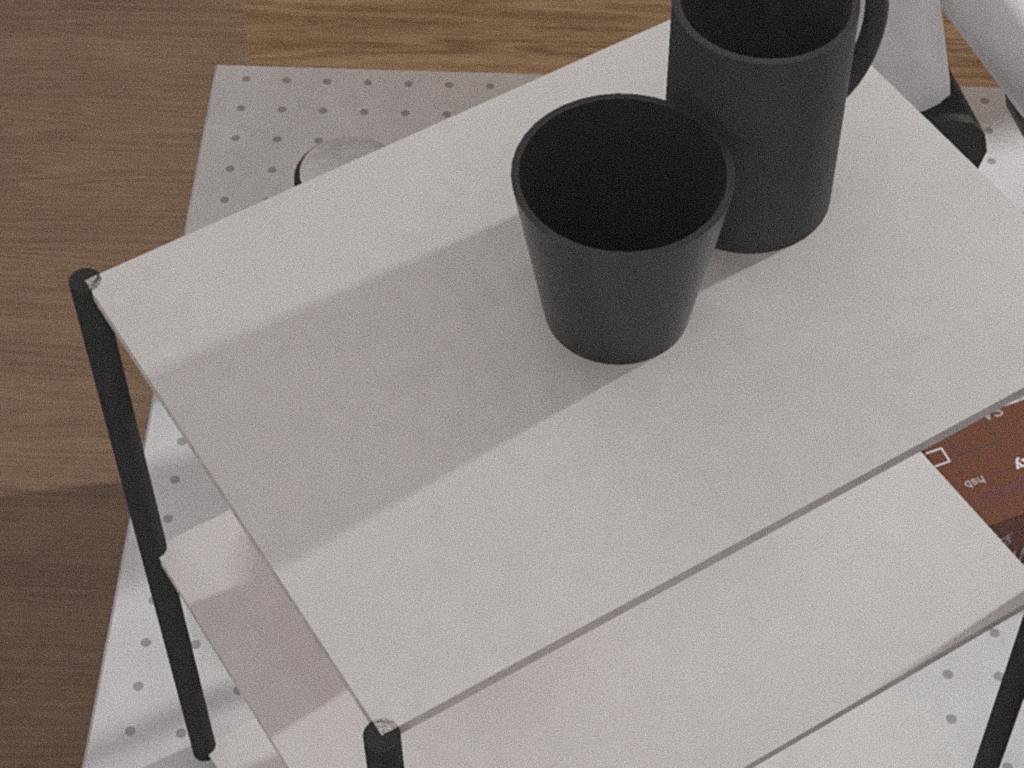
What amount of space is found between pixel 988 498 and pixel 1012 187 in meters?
0.315

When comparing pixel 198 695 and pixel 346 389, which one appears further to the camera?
pixel 198 695

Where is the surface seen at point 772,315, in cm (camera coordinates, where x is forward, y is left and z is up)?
(88.7, -10.6, 2.8)

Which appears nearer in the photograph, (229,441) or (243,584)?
(229,441)

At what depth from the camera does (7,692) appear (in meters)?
2.085

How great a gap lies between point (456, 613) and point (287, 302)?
165 mm

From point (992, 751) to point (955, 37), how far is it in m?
0.731

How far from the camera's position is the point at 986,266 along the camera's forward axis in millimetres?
902

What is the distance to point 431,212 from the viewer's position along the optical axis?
0.923 metres

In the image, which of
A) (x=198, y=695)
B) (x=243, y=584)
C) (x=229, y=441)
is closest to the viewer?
(x=229, y=441)

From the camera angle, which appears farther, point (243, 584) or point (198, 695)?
point (198, 695)

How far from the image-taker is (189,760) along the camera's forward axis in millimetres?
1222

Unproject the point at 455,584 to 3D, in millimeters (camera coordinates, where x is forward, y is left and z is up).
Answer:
(810, 21, -74)

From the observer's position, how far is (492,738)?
99.6cm

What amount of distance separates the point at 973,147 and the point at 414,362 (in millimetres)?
554

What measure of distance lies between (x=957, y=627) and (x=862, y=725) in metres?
0.210

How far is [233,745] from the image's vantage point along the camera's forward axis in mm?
1221

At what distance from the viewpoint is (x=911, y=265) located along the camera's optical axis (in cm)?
90.3

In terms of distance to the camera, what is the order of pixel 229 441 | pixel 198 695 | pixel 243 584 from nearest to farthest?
pixel 229 441 < pixel 243 584 < pixel 198 695

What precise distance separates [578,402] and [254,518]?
135 mm

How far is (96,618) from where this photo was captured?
2134 millimetres

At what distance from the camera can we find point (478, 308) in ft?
2.923

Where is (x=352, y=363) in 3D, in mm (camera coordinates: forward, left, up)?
(874, 64, 8)
